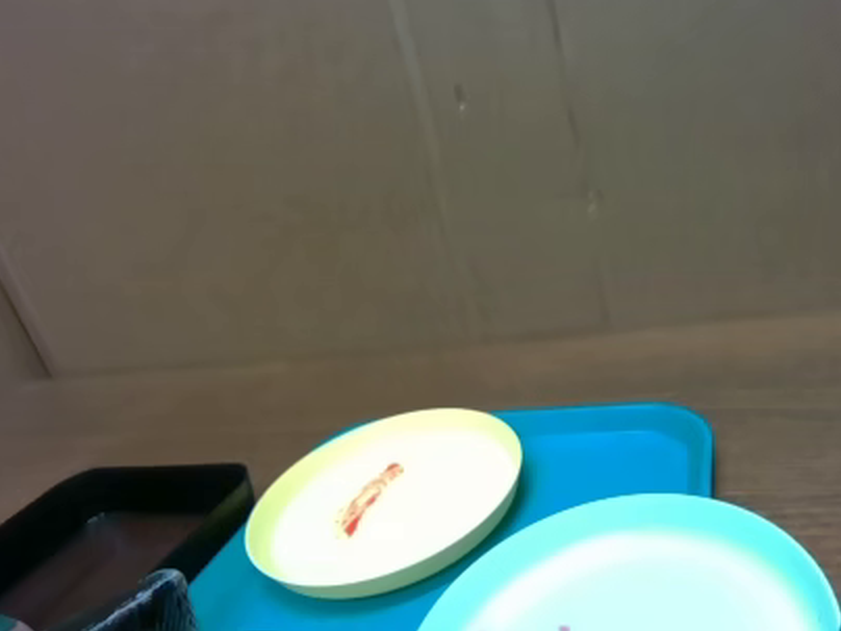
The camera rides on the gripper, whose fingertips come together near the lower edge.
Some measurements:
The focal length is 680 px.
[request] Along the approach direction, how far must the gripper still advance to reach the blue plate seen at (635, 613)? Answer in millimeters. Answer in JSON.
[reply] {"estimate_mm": 166}
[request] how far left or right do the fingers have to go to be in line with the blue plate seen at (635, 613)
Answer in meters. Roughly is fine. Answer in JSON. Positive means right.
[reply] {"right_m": 0.06}
